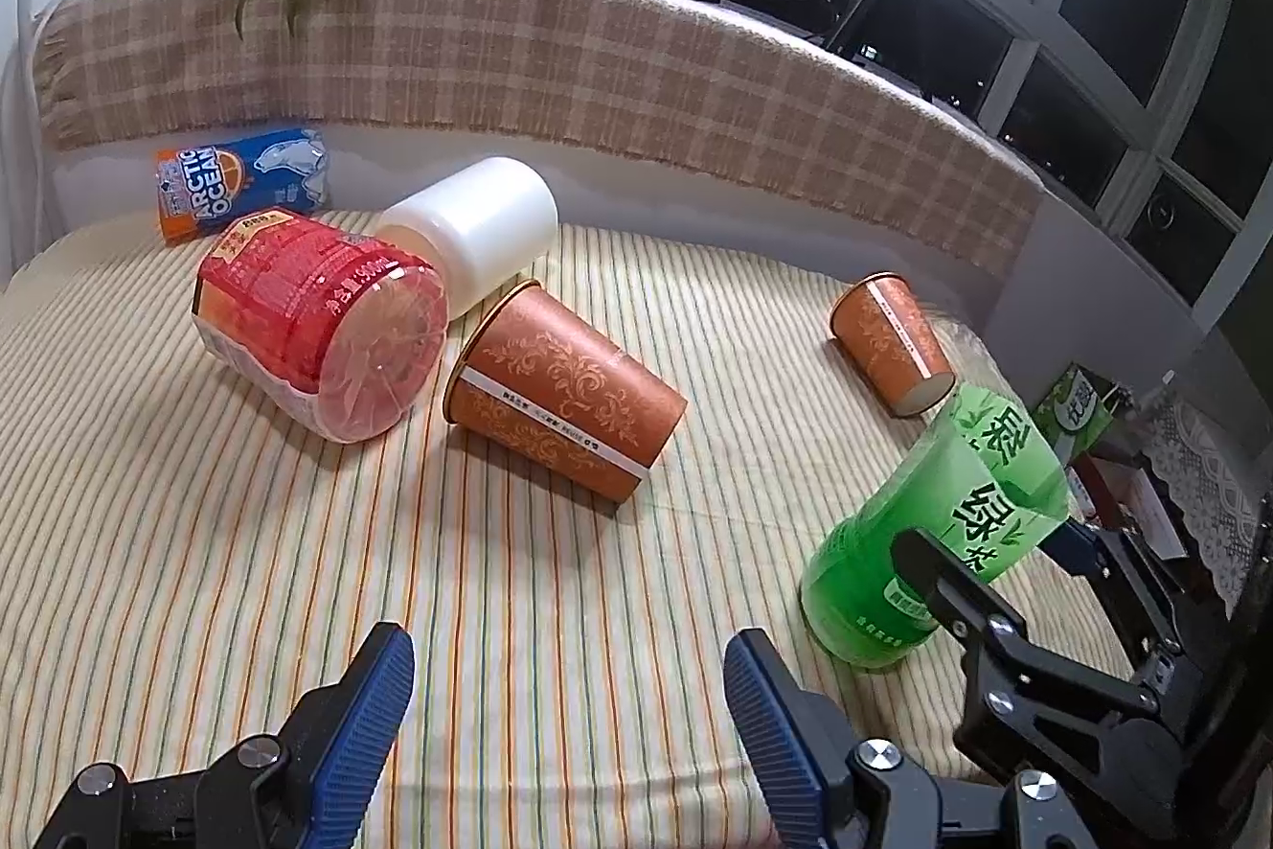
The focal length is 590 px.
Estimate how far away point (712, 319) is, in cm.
37.2
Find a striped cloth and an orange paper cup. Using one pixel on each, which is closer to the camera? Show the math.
Striped cloth: at (111, 557), depth ≈ 18.3 cm
Orange paper cup: at (542, 383), depth ≈ 21.7 cm
Depths: 18.3 < 21.7
Answer: striped cloth
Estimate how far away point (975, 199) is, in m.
0.415
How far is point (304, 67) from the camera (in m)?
0.301
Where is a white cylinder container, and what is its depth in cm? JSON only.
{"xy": [484, 219], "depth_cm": 27.5}
